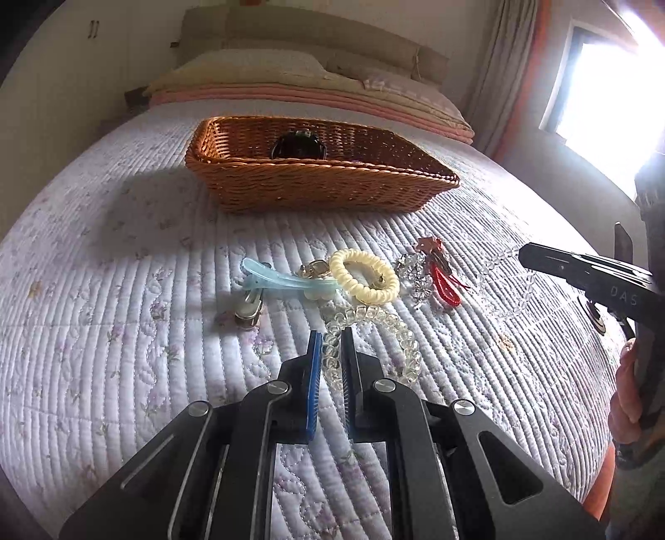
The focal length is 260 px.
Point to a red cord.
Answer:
(444, 285)

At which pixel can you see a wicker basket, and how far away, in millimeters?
(316, 190), 220 millimeters

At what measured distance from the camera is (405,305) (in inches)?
7.36

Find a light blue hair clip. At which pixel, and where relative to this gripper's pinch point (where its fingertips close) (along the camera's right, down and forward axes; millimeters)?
(282,280), offset (-32, -31, 32)

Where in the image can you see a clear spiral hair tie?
(374, 328)

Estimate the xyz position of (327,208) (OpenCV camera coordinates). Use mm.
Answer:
(-5, -67, 253)

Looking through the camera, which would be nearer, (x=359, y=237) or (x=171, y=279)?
(x=171, y=279)

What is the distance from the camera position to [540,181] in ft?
4.074

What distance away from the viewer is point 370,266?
20.3cm

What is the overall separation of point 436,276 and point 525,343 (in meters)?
0.112

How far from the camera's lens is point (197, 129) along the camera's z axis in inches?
8.50

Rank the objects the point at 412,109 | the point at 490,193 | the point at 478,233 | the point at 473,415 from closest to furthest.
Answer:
1. the point at 473,415
2. the point at 478,233
3. the point at 490,193
4. the point at 412,109

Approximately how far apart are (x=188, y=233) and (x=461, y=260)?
0.877 feet

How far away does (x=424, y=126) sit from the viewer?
1125 mm

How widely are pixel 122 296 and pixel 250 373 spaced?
4.24 inches

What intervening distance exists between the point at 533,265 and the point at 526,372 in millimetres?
91

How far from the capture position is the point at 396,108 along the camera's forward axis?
3.404 feet

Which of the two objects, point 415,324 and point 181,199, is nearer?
point 415,324

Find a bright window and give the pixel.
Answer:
[616, 94]

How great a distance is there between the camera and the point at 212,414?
2.48 inches

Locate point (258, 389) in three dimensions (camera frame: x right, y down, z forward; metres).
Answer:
(-0.025, 0.038, 0.076)

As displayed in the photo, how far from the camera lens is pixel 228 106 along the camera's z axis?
65.2 cm

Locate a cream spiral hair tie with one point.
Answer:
(364, 280)
